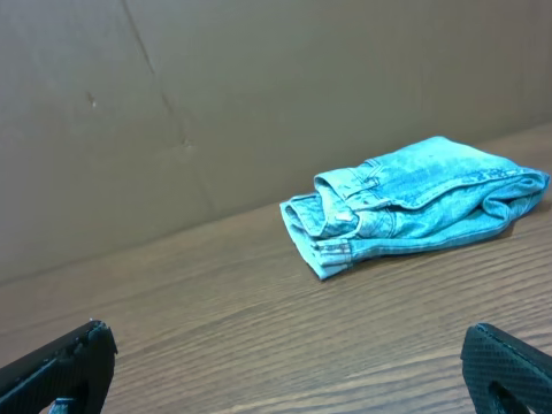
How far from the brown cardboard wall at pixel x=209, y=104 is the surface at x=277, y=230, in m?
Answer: Somewhere around 0.217 m.
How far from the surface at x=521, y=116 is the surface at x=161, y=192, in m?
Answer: Somewhere around 0.621 m.
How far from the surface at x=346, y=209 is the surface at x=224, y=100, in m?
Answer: Somewhere around 0.264 m.
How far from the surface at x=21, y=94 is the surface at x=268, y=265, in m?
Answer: Somewhere around 0.431 m.
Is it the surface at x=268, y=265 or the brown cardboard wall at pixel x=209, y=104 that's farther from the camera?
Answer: The brown cardboard wall at pixel x=209, y=104 is further.
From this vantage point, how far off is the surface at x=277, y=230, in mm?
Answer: The depth is 556 mm.
